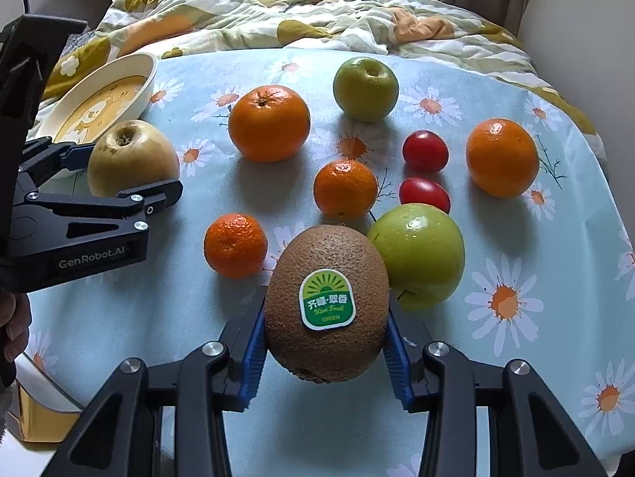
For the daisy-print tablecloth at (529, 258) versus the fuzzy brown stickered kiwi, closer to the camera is the fuzzy brown stickered kiwi.
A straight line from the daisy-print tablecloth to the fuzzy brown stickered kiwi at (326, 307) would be 6.5 inches long.
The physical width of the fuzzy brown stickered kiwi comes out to 1.7 inches.
